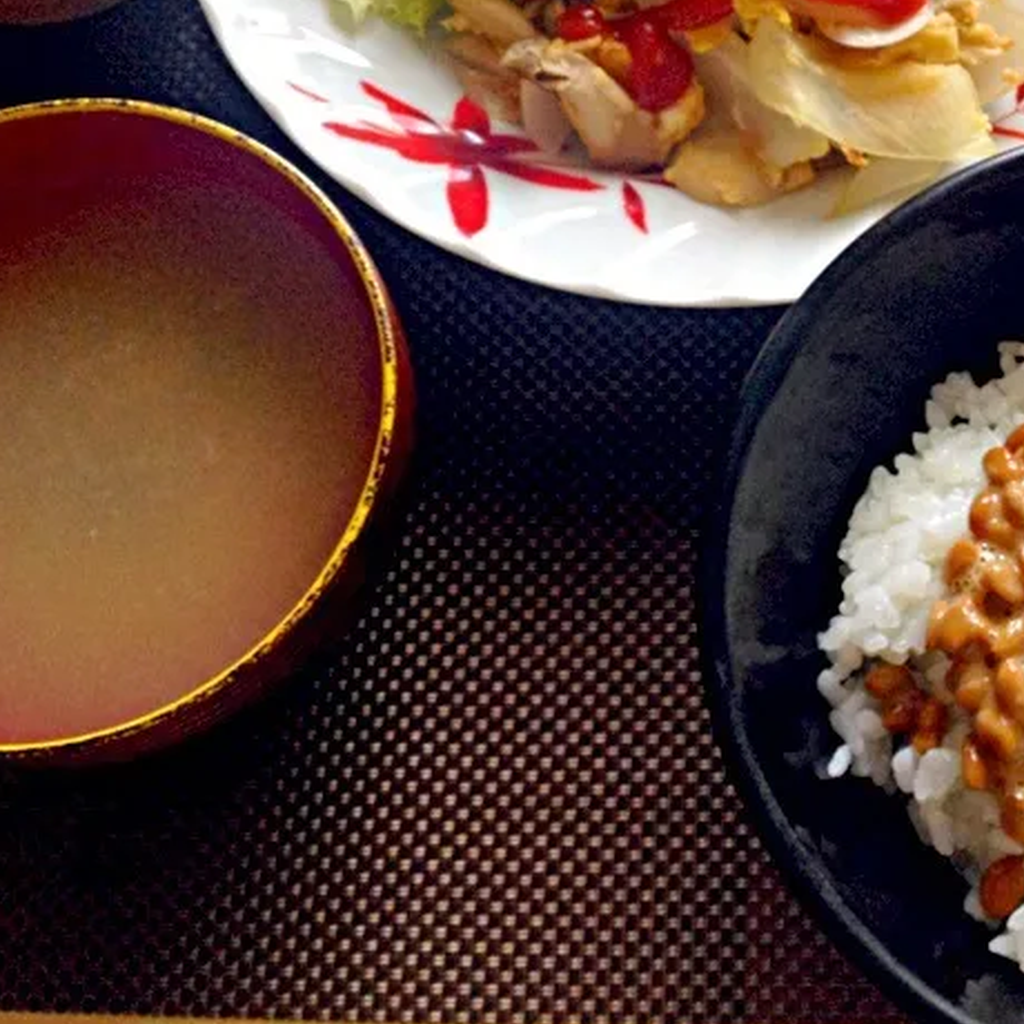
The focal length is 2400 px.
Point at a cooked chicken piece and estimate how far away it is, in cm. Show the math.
Pixel: (606, 107)
Edge pixels: (508, 52), (677, 145)
Size in pixels = sqrt((677 - 508)^2 + (145 - 52)^2) = 193 px
Actual size: about 3.6 cm
Distance from the camera = focal length * actual size / size in pixels = 2400 * 3.6 / 193 = 44.8 cm
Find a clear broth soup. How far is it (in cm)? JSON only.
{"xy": [87, 466], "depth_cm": 41.1}
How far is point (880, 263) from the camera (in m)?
0.40
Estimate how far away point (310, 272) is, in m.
0.42
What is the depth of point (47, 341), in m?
0.42
